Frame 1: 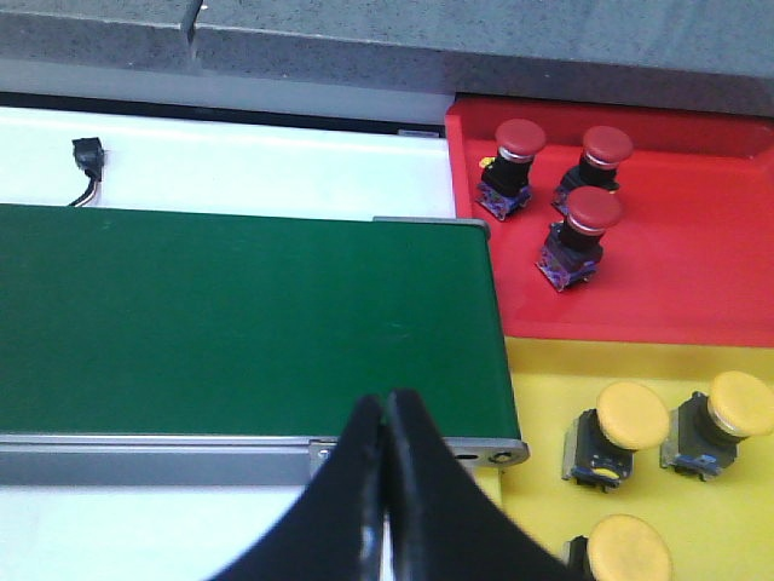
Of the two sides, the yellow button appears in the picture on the right.
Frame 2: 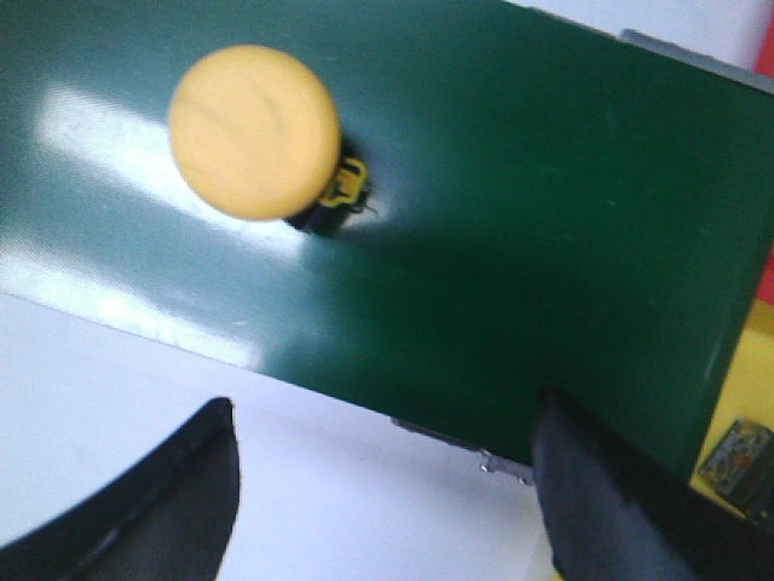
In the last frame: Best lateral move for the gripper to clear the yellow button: right.
